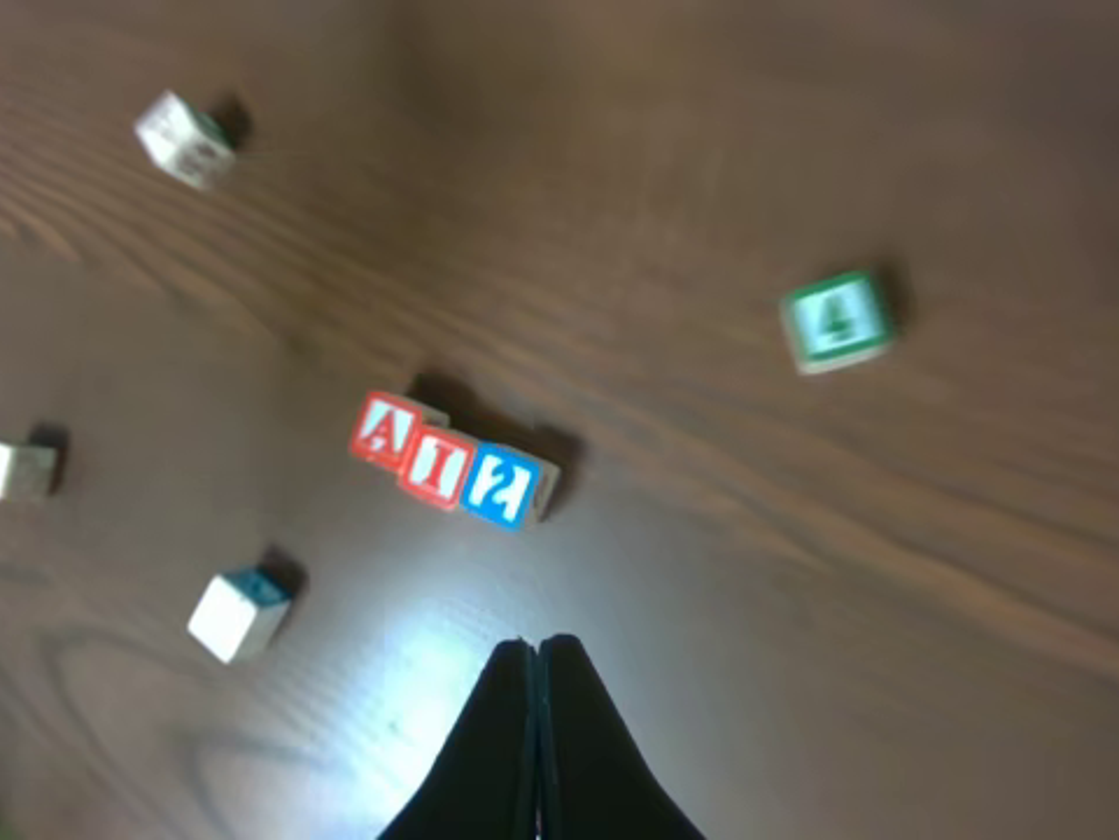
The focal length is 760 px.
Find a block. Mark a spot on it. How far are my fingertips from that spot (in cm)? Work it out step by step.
Where the fingertips would meet: at (525, 694), depth: about 9.5 cm
Block: at (838, 325), depth: about 28.5 cm
Ahead = object depth - fingertip depth = 28.5 - 9.5 = 19.0 cm
Right of the fingertips: about 11.8 cm
Down from the fingertips: about -6.9 cm
Total distance = sqrt(ahead^2 + right^2 + down^2) = sqrt(19.0^2 + 11.8^2 + (-6.9)^2) = 23.4 cm
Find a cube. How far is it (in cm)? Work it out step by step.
Pixel: (185, 141)
Opposite edges: (160, 166), (210, 117)
Size in pixels = sqrt((210 - 160)^2 + (166 - 117)^2) = 70 px
Physical size: about 3.8 cm
Distance from the camera = focal length * physical size / size in pixels = 760 * 3.8 / 70 = 41.3 cm
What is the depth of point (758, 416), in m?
0.321
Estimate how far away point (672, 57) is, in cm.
34.6
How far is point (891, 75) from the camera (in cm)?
31.5
